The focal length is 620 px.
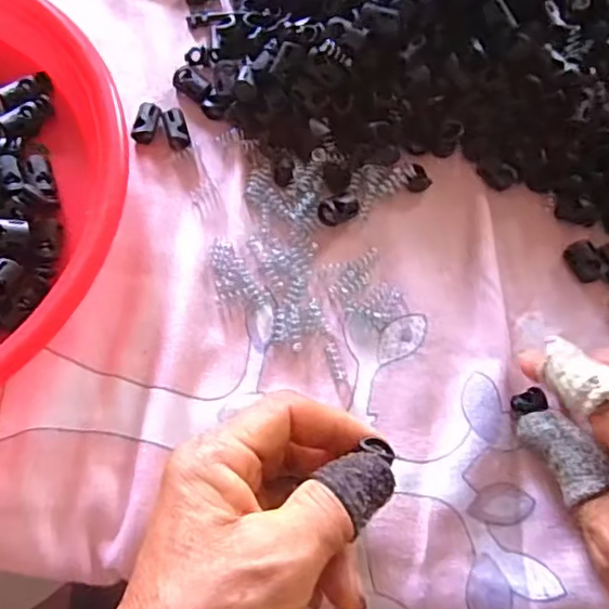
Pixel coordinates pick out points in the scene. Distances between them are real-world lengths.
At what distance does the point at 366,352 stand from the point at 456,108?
0.136 metres

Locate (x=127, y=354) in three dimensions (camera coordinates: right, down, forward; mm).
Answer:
(-81, 22, 273)

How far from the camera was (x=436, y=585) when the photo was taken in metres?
0.267

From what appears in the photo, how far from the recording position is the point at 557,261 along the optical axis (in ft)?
1.072

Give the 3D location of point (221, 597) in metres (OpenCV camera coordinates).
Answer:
(-0.025, 0.085, 0.184)

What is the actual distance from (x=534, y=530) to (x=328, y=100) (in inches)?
8.48

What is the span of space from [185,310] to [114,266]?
4.1 centimetres

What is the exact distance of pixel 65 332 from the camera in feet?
0.887

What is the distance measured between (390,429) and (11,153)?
0.729ft

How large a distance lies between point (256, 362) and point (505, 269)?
0.133 m

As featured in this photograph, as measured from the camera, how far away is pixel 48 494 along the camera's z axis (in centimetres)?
24.7

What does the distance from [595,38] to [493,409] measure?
203 millimetres

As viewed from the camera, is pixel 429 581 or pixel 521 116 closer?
pixel 429 581

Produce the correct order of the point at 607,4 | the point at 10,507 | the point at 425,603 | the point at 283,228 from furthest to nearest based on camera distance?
the point at 607,4 > the point at 283,228 > the point at 425,603 > the point at 10,507

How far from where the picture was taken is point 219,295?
0.289 meters

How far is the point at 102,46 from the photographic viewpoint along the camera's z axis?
0.325 m

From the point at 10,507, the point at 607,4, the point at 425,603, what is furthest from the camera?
the point at 607,4

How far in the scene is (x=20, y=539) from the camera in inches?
9.40

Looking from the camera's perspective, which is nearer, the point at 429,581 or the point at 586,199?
the point at 429,581

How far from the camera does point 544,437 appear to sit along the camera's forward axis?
0.919 feet

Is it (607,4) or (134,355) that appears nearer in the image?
(134,355)

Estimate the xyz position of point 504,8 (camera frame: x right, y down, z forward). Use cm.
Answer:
(9.7, -14.8, 31.4)

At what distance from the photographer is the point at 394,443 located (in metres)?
0.284
